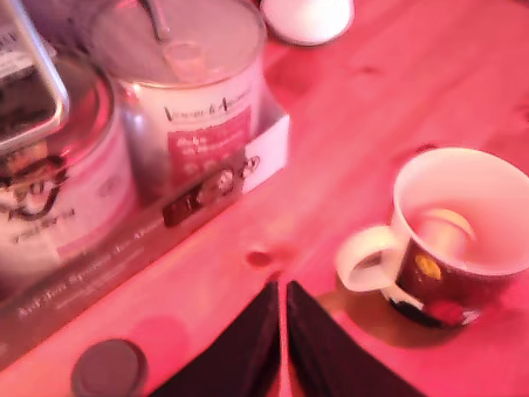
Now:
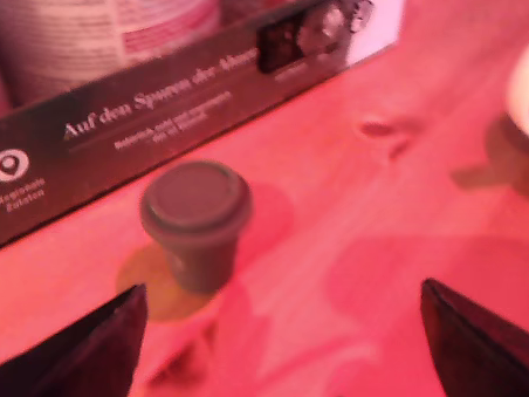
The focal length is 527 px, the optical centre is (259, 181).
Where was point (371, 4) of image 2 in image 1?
[258, 157]
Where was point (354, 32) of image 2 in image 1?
[245, 177]
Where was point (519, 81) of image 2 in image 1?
[340, 262]
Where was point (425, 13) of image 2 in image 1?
[315, 127]
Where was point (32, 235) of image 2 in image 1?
[0, 372]
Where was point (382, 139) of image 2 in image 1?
[261, 268]
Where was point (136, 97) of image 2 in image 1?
[70, 278]
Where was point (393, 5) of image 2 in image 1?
[279, 148]
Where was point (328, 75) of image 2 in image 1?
[227, 206]
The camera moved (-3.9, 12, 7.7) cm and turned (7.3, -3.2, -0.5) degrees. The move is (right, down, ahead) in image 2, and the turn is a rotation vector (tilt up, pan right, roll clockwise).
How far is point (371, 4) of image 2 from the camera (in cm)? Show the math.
Match in image 1: (258, 157)
Lens distortion: small
With the camera's turn undone = (258, 157) rotated by (-7.3, 3.2, 0.5) degrees = (287, 224)
Disparity in y = 224 - 4 = 220 px
Pixels from centre = 224 - 181 = 43 px
Depth = (focal length * move down - pixels from centre * move ahead) / disparity = (527 * 12 - 43 * 7.7) / 220 = (6324 - 331.1) / 220 = 5992.9 / 220 = 27.2 cm
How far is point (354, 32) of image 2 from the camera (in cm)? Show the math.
Match in image 1: (245, 177)
Lens distortion: small
With the camera's turn undone = (245, 177) rotated by (-7.3, 3.2, 0.5) degrees = (274, 244)
Disparity in y = 244 - 32 = 212 px
Pixels from centre = 244 - 181 = 63 px
Depth = (focal length * move down - pixels from centre * move ahead) / disparity = (527 * 12 - 63 * 7.7) / 212 = (6324 - 485.1) / 212 = 5838.9 / 212 = 27.5 cm
